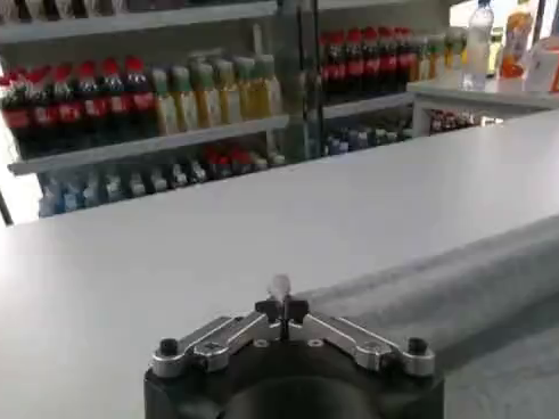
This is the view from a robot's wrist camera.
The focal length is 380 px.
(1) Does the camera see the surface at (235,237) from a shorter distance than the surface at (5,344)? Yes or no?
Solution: no
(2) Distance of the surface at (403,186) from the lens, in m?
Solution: The surface at (403,186) sits about 0.459 m away.
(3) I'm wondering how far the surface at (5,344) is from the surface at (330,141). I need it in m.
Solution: Around 1.379 m.
